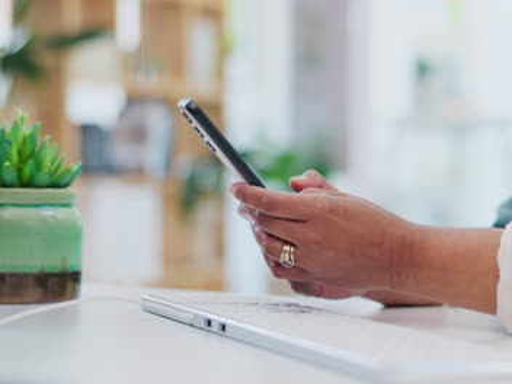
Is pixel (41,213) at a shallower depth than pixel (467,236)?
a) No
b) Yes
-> a) No
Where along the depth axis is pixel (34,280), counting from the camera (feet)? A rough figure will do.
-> 5 feet
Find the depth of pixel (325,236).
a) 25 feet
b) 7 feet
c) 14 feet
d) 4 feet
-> d) 4 feet
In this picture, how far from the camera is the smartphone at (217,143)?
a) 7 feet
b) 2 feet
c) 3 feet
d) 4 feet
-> d) 4 feet
